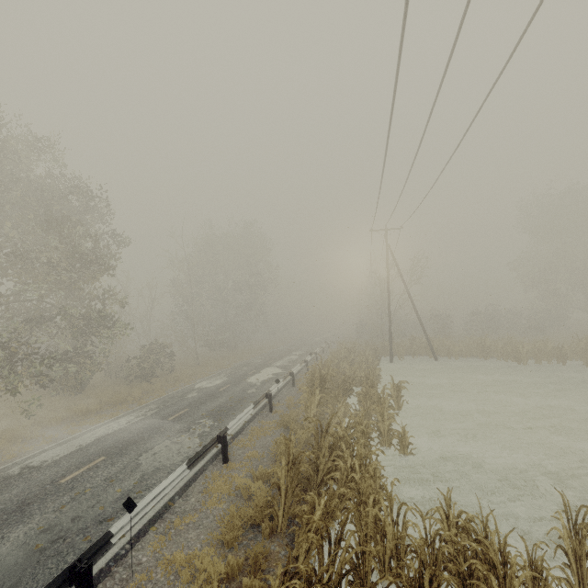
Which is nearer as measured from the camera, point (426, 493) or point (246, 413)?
point (426, 493)

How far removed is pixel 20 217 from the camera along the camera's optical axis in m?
14.6

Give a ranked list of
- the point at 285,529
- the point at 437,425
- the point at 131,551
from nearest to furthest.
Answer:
the point at 131,551, the point at 285,529, the point at 437,425

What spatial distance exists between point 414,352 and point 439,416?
15.2 m

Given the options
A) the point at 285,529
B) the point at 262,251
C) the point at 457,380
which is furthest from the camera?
the point at 262,251

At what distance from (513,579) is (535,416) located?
38.7 ft

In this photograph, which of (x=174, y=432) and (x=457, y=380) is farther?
(x=457, y=380)

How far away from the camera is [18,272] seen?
15.2 meters

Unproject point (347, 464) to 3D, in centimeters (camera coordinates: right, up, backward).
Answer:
(129, -409, -706)

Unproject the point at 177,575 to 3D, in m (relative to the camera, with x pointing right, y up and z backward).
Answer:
(-2.15, -5.20, -5.43)

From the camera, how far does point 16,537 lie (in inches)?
251

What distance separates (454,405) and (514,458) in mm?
5508

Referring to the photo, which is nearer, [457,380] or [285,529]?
[285,529]

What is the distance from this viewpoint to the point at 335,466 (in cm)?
733

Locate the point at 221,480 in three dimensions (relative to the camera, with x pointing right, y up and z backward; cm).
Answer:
(-204, -526, -831)

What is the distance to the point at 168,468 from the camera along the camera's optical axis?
359 inches

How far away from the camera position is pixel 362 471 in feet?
22.1

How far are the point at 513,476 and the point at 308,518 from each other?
6.88 meters

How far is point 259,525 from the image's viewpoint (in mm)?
6574

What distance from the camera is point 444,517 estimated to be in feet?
17.6
